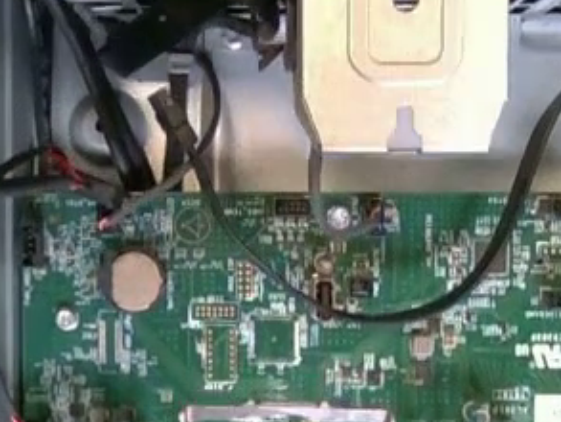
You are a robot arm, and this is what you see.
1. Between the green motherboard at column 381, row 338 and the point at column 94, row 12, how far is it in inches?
5.9 inches
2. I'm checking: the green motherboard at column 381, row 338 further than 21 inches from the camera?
no
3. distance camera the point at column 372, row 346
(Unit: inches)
10.3 inches
